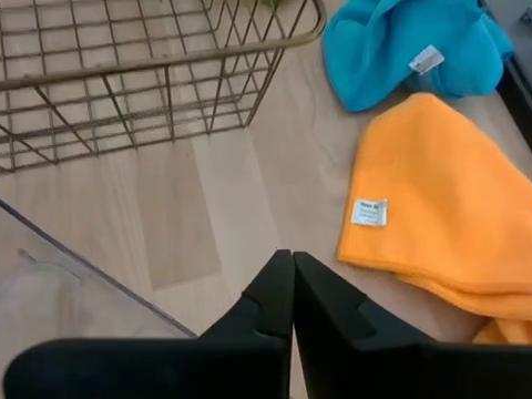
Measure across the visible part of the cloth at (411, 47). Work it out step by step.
True span: about 15.8 cm
Opposite edges: (323, 60), (506, 35)
Apparent span = sqrt((506 - 323)^2 + (60 - 35)^2) = 185 px
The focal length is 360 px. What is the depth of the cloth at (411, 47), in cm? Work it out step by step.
Depth = focal length * true span / apparent span = 360 * 15.8 / 185 = 30.7 cm
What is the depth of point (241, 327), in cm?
6.1
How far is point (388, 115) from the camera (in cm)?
27.8
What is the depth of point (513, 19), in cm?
164.5
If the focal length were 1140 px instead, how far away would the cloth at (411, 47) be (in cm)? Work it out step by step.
Depth = focal length * true span / apparent span = 1140 * 15.8 / 185 = 97.4 cm
